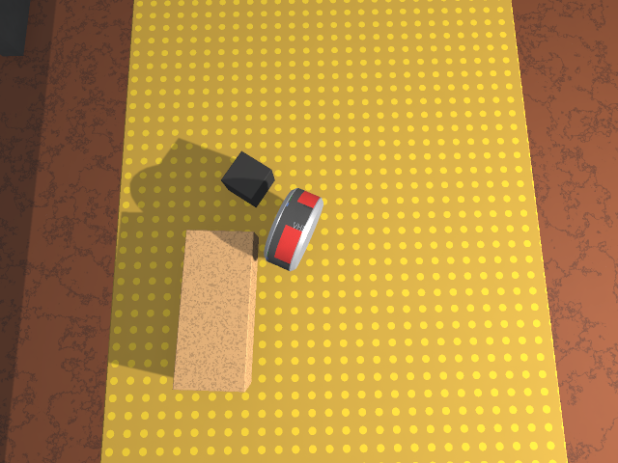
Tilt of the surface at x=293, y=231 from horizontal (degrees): 11°
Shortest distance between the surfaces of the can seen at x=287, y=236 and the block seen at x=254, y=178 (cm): 3.5cm
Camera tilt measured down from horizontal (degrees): 80°
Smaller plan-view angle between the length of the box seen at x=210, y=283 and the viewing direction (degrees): 3°
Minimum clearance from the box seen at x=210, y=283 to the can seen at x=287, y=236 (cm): 1.3cm
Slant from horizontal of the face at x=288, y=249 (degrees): 37°
